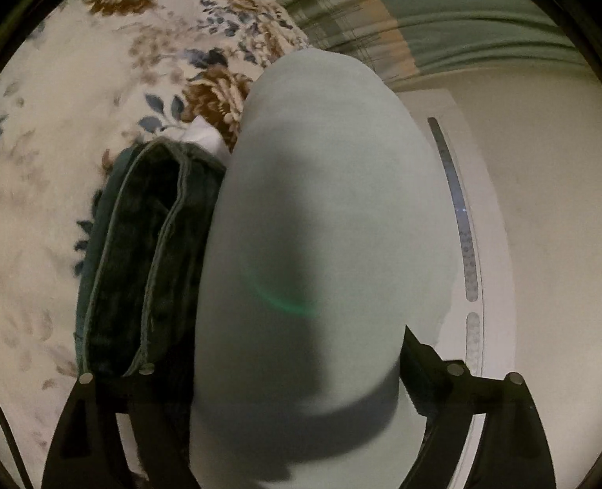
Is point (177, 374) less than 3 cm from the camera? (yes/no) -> No.
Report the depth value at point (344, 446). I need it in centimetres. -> 5.9
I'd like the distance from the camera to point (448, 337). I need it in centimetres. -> 57.1
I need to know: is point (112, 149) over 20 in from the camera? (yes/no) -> No.
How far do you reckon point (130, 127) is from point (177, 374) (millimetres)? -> 273
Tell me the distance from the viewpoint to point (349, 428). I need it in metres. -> 0.063
